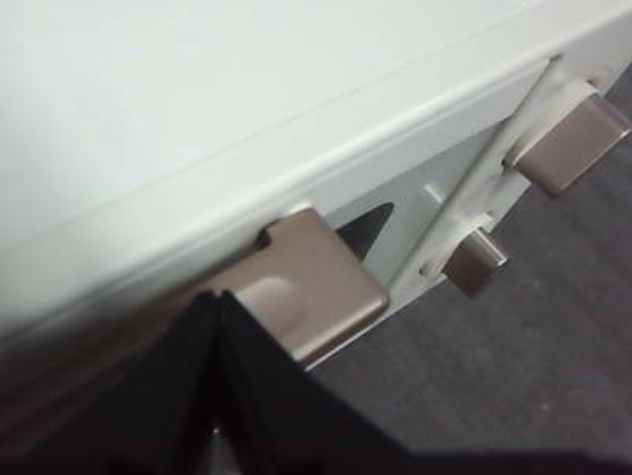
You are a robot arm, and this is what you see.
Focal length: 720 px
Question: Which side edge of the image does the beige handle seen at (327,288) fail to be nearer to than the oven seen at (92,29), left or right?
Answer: left

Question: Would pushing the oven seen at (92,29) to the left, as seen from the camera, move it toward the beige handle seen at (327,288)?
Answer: no

